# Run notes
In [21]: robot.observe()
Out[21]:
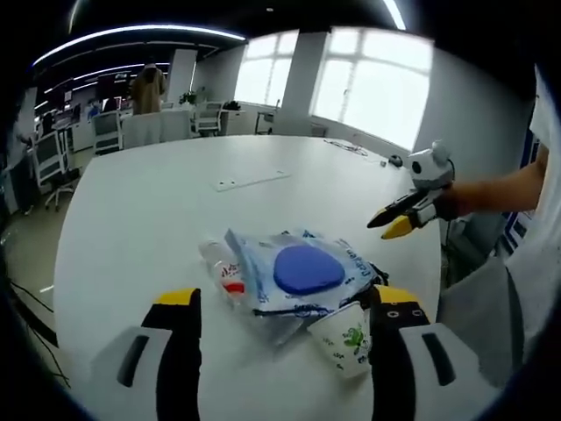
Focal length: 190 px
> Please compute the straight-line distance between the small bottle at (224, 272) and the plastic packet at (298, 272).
approx. 8.9cm
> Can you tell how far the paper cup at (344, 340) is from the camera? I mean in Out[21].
approx. 14.8cm
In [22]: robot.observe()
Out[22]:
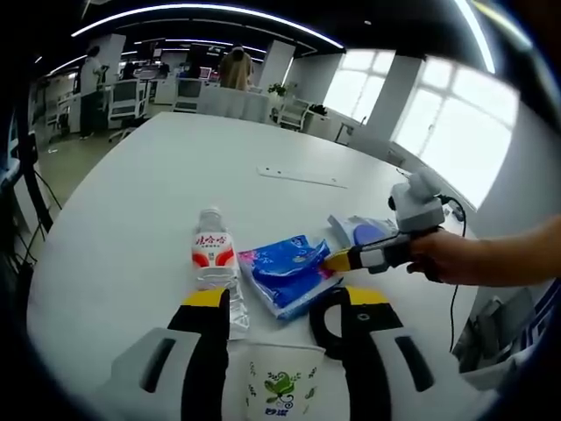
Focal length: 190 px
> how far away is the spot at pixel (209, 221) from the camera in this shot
approx. 23.1cm
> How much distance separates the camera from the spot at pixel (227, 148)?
approx. 53.2cm
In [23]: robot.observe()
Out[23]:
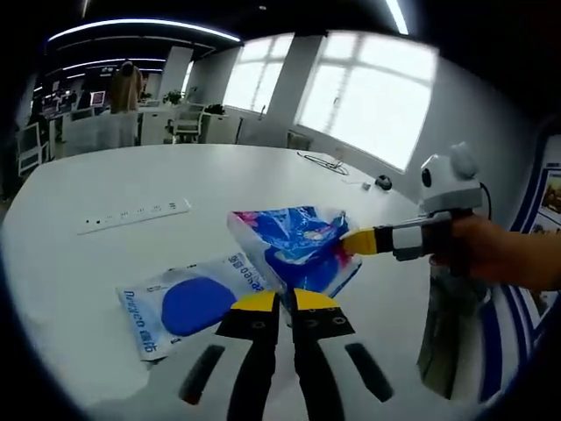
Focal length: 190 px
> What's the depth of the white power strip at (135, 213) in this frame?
approx. 31.0cm
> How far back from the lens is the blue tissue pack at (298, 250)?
approx. 15.0cm
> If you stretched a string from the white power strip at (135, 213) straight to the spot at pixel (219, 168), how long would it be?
approx. 39.4cm
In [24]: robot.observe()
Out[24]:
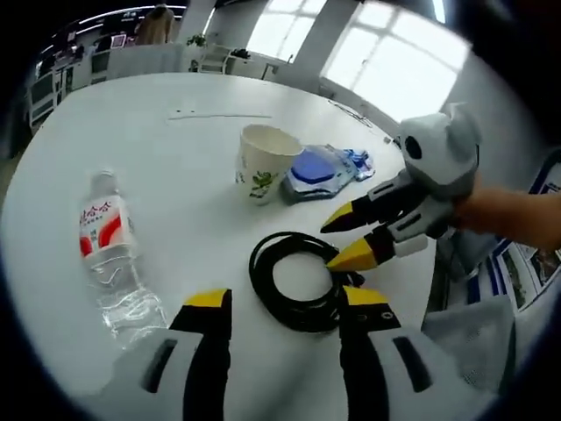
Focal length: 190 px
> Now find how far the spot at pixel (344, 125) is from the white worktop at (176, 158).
approx. 80.8cm
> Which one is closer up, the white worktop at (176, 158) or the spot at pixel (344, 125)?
the white worktop at (176, 158)
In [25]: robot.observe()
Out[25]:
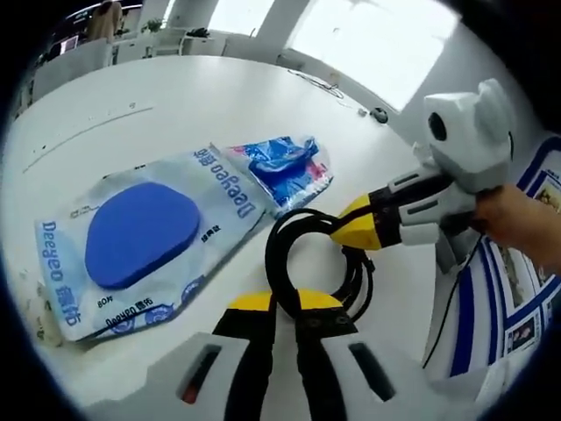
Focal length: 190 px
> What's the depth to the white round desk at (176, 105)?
approx. 24.7cm
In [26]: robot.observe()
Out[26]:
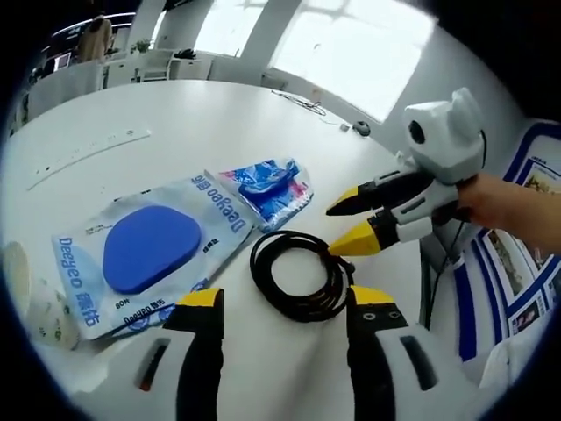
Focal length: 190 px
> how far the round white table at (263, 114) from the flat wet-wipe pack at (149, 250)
approx. 57.6cm
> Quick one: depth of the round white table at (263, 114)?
approx. 57.6cm
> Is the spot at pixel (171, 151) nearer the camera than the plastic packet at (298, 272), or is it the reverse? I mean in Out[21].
the plastic packet at (298, 272)
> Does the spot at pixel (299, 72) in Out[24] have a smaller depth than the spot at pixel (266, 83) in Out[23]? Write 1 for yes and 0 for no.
1
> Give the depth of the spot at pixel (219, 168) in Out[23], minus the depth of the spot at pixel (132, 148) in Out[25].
50.0cm
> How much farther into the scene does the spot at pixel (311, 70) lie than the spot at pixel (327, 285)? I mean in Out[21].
approx. 219.5cm
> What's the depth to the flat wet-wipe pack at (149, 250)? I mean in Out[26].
approx. 13.0cm
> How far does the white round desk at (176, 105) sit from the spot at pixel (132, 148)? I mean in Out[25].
approx. 13.8cm
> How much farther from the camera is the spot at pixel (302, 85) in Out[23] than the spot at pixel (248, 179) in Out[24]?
214.5cm
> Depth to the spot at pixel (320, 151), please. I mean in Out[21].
approx. 112.2cm
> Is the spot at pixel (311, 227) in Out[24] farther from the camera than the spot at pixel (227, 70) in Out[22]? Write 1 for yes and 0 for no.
0
